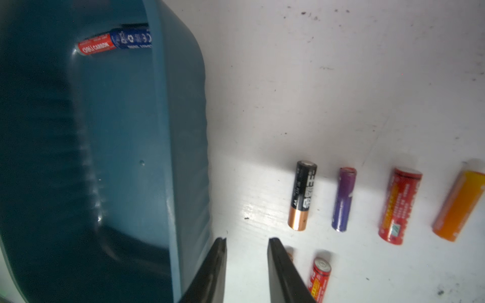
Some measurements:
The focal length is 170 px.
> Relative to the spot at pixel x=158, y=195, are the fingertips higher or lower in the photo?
Lower.
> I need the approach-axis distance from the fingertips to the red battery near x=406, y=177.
2.3 cm.
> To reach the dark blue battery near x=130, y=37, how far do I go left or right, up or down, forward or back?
8.9 cm left, 10.3 cm up, 9.2 cm forward.
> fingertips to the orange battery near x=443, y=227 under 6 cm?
No.
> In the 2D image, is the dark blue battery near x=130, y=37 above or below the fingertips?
Above.
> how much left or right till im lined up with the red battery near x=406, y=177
9.9 cm right.
